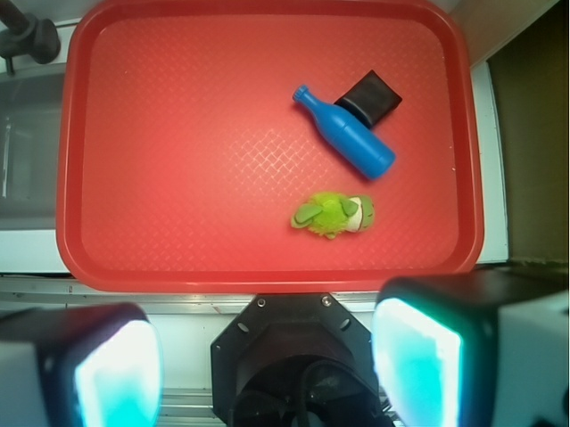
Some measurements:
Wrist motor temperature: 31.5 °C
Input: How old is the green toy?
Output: Can't tell from the photo.
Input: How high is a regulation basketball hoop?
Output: A regulation basketball hoop is 10 feet (about 3.05 m) high.
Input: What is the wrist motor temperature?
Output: The wrist motor temperature is 31.5 °C.
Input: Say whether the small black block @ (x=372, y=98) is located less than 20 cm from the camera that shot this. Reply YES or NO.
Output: NO
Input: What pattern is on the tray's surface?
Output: A fine diamond crosshatch
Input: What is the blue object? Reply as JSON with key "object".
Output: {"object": "bottle"}
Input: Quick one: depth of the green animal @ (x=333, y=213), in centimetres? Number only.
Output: 25.0
